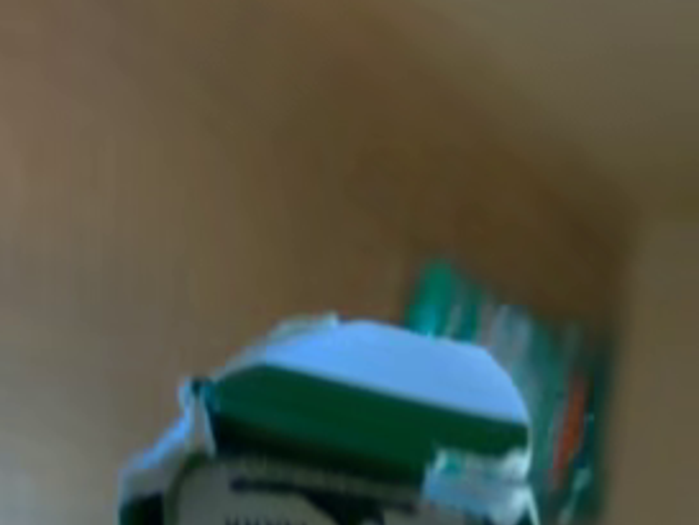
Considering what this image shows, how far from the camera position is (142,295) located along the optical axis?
312 millimetres

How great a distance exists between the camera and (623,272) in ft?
2.50

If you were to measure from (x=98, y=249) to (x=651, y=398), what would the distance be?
1.877 feet

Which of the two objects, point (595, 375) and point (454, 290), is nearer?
point (454, 290)

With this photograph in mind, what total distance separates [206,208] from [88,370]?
0.278 ft

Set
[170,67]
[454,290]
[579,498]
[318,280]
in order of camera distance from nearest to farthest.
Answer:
[170,67] → [318,280] → [454,290] → [579,498]

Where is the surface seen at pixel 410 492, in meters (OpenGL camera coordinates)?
(0.005, -0.018, -0.065)

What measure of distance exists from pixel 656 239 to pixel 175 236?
529mm

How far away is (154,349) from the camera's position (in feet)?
1.04

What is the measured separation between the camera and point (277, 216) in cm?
37.8

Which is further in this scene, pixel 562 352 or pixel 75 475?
pixel 562 352

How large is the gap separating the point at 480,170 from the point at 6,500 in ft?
1.21

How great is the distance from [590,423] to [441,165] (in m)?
0.31

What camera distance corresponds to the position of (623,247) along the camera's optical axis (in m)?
0.75

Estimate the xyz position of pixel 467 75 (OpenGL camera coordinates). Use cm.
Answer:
(6.9, 10.9, -48.8)

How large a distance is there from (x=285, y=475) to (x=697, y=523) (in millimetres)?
713

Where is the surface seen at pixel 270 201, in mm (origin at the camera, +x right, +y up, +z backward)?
(-36, 28, -375)

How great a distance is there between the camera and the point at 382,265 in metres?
0.45

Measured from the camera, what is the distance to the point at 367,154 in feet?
1.44

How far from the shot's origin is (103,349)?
297 millimetres

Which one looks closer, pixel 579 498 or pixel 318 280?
pixel 318 280

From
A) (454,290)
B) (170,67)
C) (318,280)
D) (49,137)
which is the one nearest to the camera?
(49,137)

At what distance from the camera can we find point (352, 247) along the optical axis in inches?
16.73
